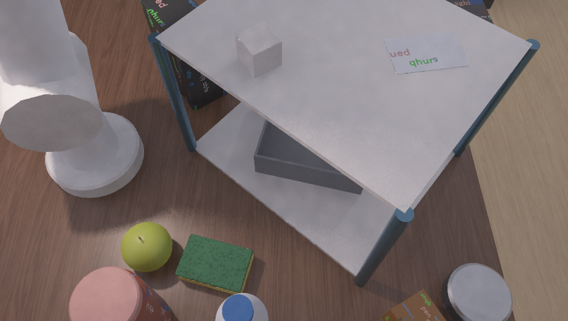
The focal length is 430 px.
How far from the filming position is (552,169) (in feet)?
5.020

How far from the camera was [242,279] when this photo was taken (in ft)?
1.892

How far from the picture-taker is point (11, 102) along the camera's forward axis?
1.554ft

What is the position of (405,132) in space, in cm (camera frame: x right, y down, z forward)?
(12.4, -2.8, 43.4)

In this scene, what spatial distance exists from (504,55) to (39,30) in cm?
50.2

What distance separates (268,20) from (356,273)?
361mm

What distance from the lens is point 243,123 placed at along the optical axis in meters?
0.728

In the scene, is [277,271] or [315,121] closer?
[315,121]

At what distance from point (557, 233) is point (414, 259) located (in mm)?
1069

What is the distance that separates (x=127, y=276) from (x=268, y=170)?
276 millimetres

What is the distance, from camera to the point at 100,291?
45.1 centimetres

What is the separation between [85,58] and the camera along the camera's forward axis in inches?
21.94

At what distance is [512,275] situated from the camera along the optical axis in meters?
1.340

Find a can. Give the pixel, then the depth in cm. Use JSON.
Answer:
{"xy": [476, 294], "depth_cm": 56.2}

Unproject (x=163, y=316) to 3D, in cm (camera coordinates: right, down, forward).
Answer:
(-15.0, 19.5, 53.2)

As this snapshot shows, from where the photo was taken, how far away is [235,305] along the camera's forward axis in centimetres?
41.3

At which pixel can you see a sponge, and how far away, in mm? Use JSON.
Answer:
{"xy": [215, 264], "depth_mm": 587}

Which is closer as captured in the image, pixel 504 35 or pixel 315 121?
pixel 315 121
